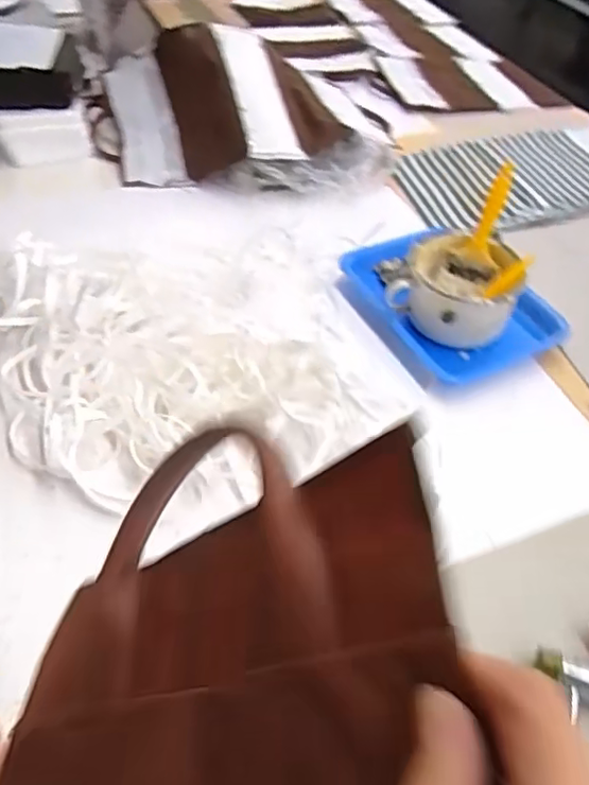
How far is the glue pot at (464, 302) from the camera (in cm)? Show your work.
Edge pixels: (409, 284), (524, 284)
Real span ≈ 15.3 cm
Span in the image = 524 - 409 = 115 px
Focal length ≈ 610 px
Depth = focal length × real span / span in the image = 610 × 15.3 / 115 = 81.2 cm
